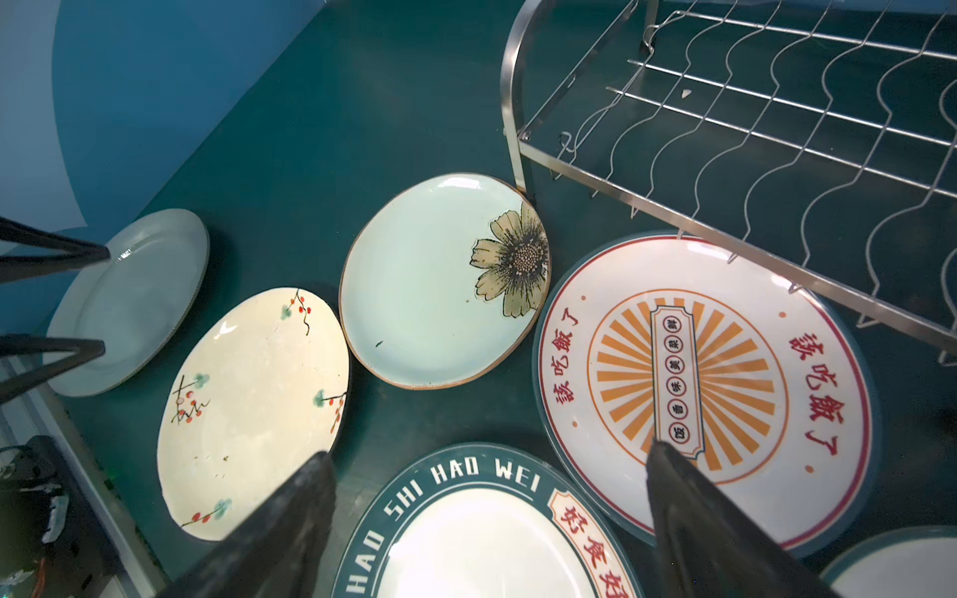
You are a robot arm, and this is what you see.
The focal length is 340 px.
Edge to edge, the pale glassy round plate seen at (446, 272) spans 0.198m.
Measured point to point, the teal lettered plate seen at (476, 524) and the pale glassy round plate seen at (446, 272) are 0.187m apart.
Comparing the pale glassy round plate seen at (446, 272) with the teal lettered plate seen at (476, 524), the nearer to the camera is the teal lettered plate.
